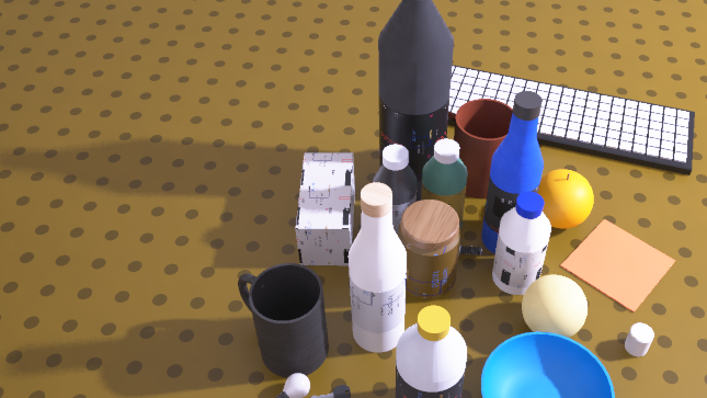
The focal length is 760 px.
Which sits closer to the camera, the keyboard at (590, 120) or the mug at (285, 303), in this frame? Answer in a sentence.
=> Comparing how far the keyboard at (590, 120) and the mug at (285, 303) are from the camera, the nearer is the mug.
Out of the spot at pixel (44, 163) and the bottle at (513, 166), which is closer in? Answer in a sentence.
=> Depth-wise, of the spot at pixel (44, 163) and the bottle at (513, 166), the nearer is the bottle at (513, 166).
Given the spot at pixel (570, 24) and the spot at pixel (660, 262), return the one farther from the camera. Answer in a sentence.
=> Comparing the spot at pixel (660, 262) and the spot at pixel (570, 24), the more distant object is the spot at pixel (570, 24).
Which lies at the greater depth: the spot at pixel (356, 280) or the spot at pixel (686, 166)? Answer in a sentence.
=> Comparing the spot at pixel (686, 166) and the spot at pixel (356, 280), the more distant object is the spot at pixel (686, 166).
